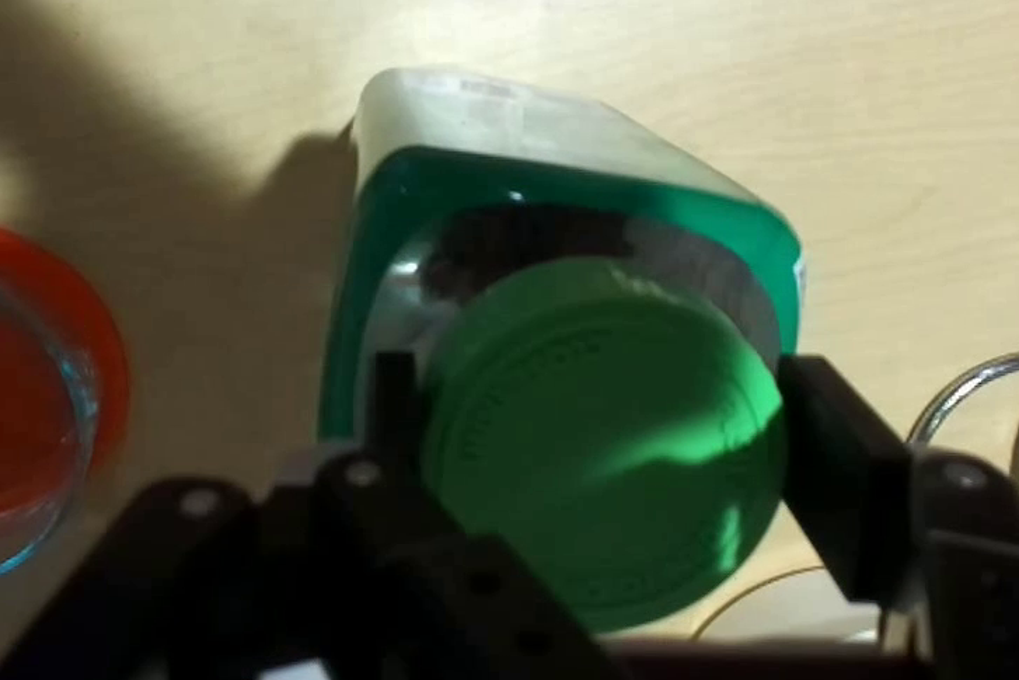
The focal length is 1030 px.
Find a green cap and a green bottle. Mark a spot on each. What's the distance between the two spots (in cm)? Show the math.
Green cap: pixel (606, 421), depth ≈ 14.5 cm
Green bottle: pixel (575, 271), depth ≈ 15.5 cm
Difference in the image plane ≈ 2.2 cm
Depth difference = 15.5 - 14.5 = 1.0 cm
Total distance = √(difference in the image plane² + depth difference²) = √(2.2² + 1.0²) = 2.4 cm
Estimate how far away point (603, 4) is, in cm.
49.0
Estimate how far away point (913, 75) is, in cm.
50.8
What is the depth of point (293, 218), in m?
0.506
